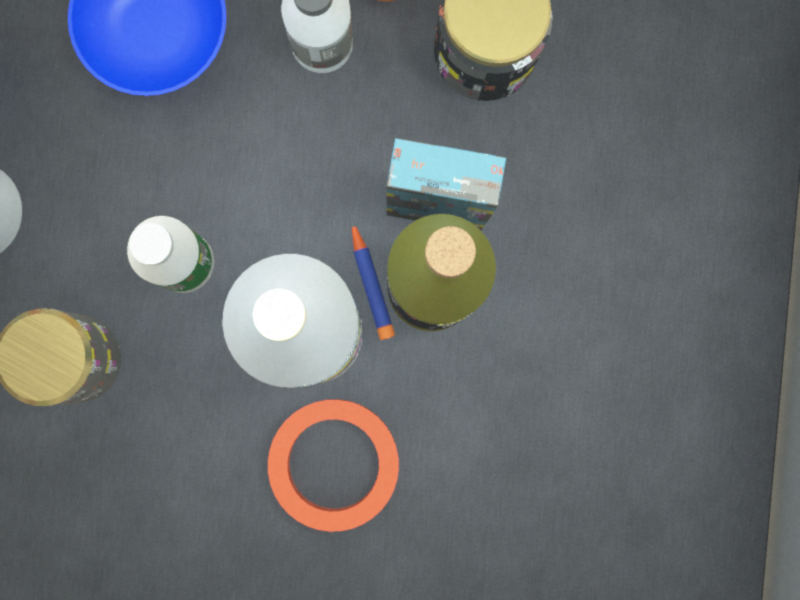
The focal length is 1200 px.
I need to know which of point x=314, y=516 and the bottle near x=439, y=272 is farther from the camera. point x=314, y=516
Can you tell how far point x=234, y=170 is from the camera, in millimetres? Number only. 1031
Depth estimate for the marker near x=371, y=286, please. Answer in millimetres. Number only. 1013
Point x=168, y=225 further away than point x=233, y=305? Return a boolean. True
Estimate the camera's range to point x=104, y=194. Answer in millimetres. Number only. 1028
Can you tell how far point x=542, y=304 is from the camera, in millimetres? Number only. 1027
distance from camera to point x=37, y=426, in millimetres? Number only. 1016
